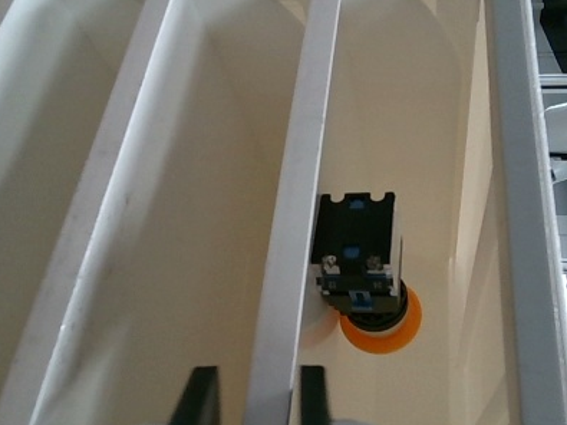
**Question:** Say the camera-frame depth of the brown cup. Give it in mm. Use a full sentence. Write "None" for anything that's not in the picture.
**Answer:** None

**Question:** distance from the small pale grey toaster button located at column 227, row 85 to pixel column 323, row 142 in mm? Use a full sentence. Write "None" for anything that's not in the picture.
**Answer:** None

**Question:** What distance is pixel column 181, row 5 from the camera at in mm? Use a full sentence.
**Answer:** The range from the camera to pixel column 181, row 5 is 230 millimetres.

